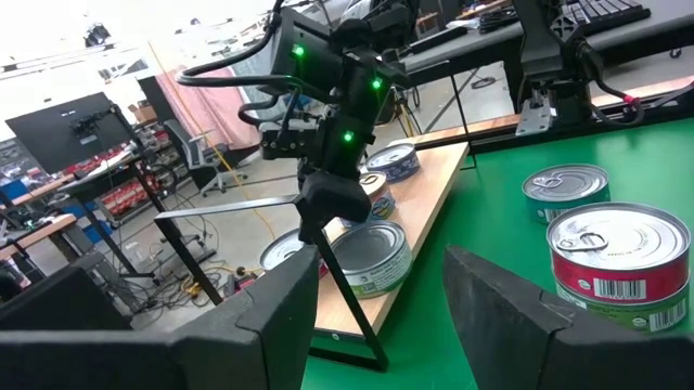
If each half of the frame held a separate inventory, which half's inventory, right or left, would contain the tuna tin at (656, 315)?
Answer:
right
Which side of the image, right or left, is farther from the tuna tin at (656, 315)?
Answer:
left
